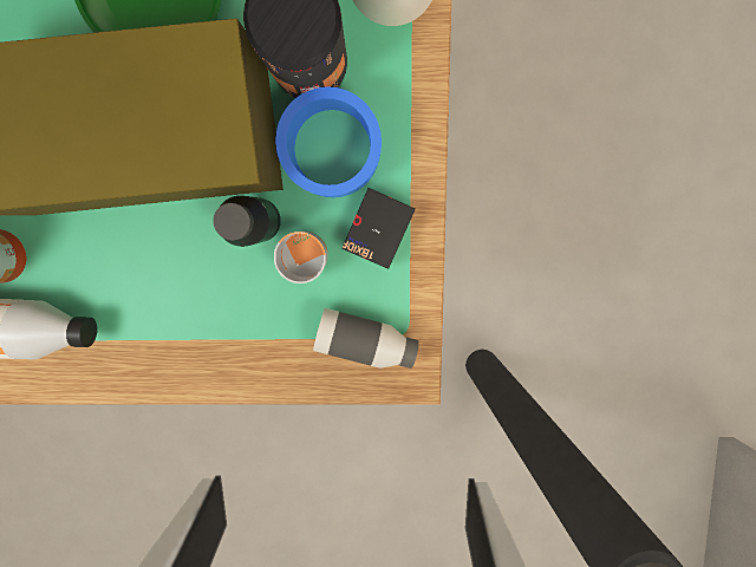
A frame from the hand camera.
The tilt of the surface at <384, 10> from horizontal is 90 deg.
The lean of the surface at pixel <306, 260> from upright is 90 deg.
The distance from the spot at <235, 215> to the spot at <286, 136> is 93mm.
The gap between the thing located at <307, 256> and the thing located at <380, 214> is 16mm.
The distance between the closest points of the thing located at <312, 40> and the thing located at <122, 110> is 4mm.
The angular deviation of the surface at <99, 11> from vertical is 68 deg.
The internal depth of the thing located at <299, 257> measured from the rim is 30mm.
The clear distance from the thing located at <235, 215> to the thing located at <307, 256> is 11mm.
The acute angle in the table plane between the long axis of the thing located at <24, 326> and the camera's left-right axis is 3 deg.
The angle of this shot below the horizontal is 82 deg.
